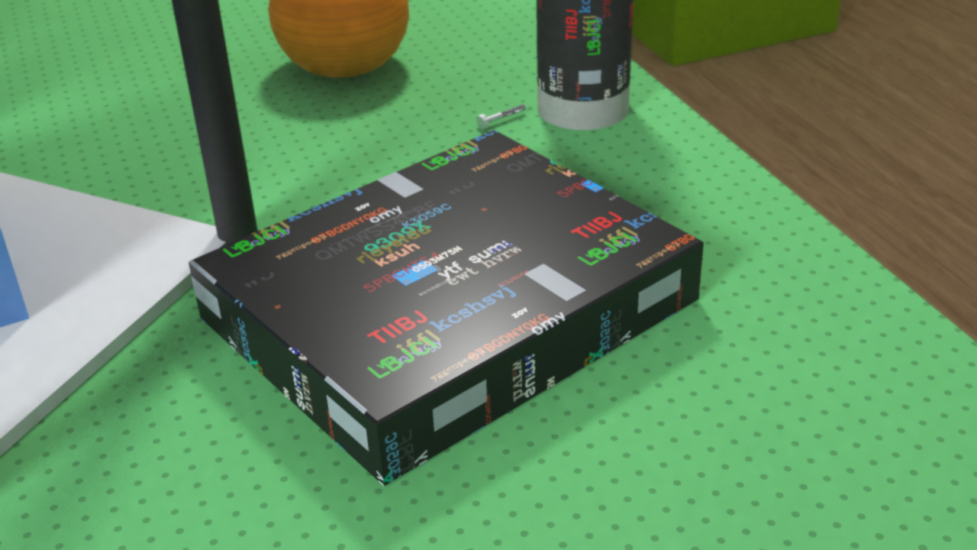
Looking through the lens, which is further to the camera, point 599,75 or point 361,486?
point 599,75

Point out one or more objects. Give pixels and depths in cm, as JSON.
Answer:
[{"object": "box", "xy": [443, 296], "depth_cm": 41.3}]

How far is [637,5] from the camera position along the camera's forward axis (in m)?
2.08

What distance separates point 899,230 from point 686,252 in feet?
4.13

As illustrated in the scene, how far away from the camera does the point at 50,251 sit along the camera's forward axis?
48.4 centimetres

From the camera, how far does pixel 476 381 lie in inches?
15.11

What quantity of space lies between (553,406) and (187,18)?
0.19 m

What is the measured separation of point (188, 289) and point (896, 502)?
27.2 centimetres

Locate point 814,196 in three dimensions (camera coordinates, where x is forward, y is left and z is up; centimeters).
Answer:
(167.1, -45.7, 11.0)

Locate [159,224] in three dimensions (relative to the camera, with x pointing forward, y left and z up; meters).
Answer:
(0.498, 0.138, 0.021)

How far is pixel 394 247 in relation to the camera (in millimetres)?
439

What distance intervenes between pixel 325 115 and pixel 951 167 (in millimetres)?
1365

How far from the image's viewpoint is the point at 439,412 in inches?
14.89

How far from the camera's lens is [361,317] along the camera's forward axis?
40.4 cm

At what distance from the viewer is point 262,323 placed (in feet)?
1.33

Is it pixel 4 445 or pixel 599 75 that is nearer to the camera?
pixel 4 445

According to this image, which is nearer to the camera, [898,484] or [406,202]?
[898,484]

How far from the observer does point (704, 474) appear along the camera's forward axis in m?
0.38
